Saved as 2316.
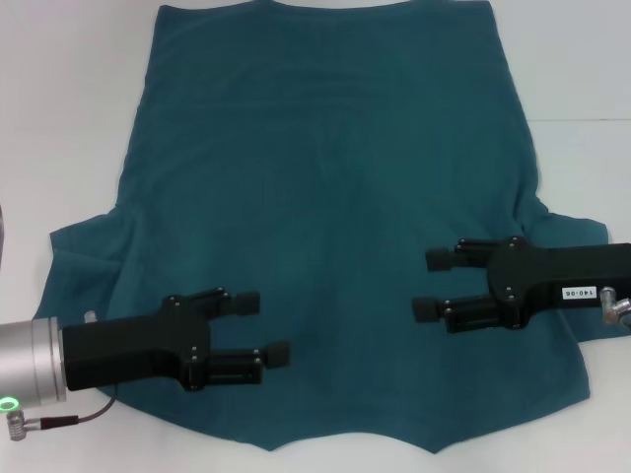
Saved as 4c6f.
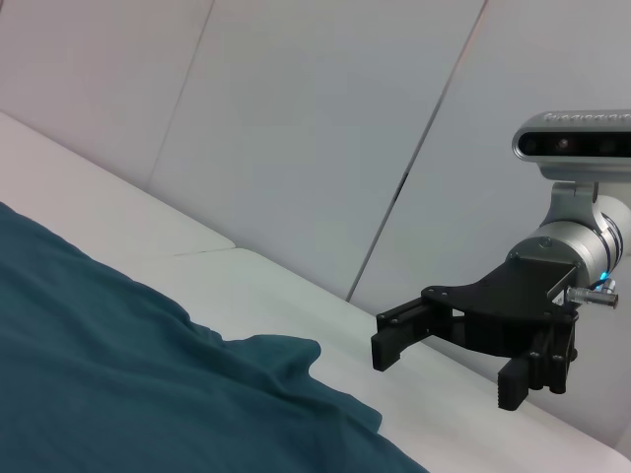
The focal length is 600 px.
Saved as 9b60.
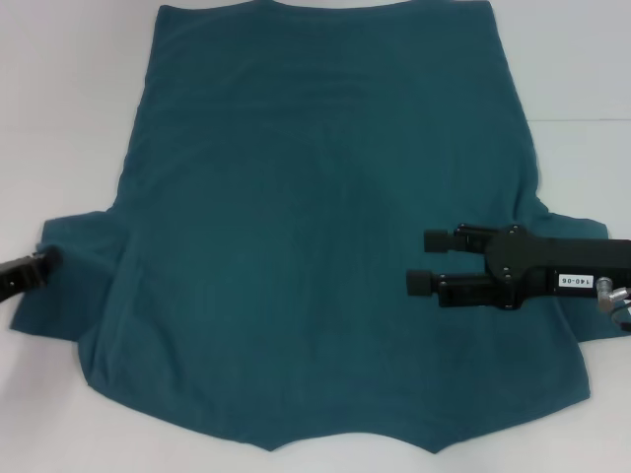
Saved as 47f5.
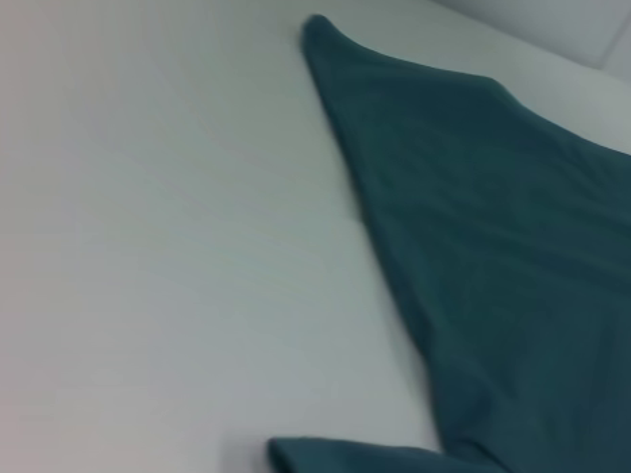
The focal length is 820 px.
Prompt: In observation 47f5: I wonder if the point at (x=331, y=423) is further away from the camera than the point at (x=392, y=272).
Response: No

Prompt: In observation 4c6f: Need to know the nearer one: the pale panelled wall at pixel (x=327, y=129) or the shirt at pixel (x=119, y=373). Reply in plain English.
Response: Comparing the pale panelled wall at pixel (x=327, y=129) and the shirt at pixel (x=119, y=373), the smaller distance from the camera belongs to the shirt.

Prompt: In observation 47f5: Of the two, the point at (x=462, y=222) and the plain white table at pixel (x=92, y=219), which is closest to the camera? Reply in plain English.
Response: When the point at (x=462, y=222) and the plain white table at pixel (x=92, y=219) are compared by distance to the camera, the closer is the plain white table at pixel (x=92, y=219).

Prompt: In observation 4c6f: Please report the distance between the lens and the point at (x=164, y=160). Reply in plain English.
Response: The point at (x=164, y=160) appears at a camera distance of 0.937 m.

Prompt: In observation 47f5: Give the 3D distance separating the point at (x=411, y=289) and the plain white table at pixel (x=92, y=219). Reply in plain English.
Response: The plain white table at pixel (x=92, y=219) lies at a distance from the point at (x=411, y=289) of about 0.138 m.

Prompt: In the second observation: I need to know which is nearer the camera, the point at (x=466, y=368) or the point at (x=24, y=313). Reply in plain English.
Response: Between the point at (x=466, y=368) and the point at (x=24, y=313), the one closer to the camera is the point at (x=24, y=313).

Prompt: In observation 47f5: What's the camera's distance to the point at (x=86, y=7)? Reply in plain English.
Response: From where the picture was taken, the point at (x=86, y=7) is about 0.466 m away.

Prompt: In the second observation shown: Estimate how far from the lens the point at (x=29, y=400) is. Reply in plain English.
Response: The point at (x=29, y=400) has a depth from the camera of 0.354 m.

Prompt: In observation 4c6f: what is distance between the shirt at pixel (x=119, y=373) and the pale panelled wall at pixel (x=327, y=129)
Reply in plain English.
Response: The vector from the shirt at pixel (x=119, y=373) to the pale panelled wall at pixel (x=327, y=129) has a length of 0.528 m.

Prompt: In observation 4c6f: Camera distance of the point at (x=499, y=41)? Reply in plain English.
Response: The point at (x=499, y=41) lies at roughly 0.764 m from the camera.

